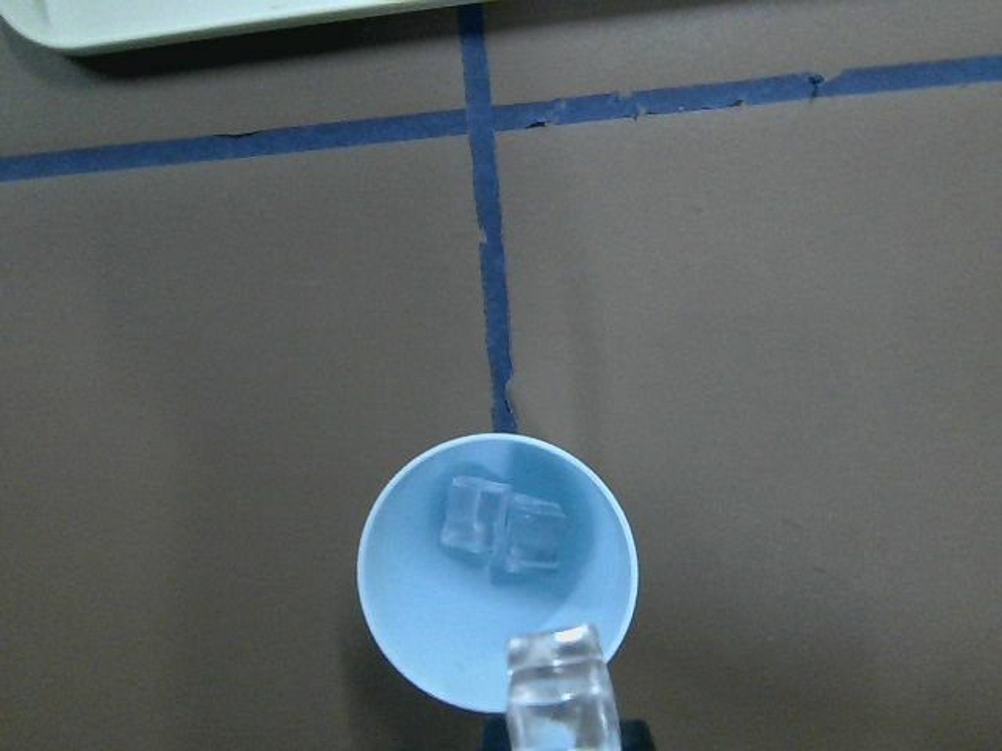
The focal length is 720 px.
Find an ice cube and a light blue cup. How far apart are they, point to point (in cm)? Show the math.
Ice cube: pixel (559, 689), depth ≈ 15.1 cm
Light blue cup: pixel (410, 618), depth ≈ 22.1 cm
Difference in the image plane ≈ 4.1 cm
Depth difference = 22.1 − 15.1 = 7.0 cm
Distance = √(difference in the image plane² + depth difference²) = √(4.1² + 7.0²) = 8.1 cm
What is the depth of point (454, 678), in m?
0.211
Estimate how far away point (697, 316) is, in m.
0.274
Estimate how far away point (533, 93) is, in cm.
27.5
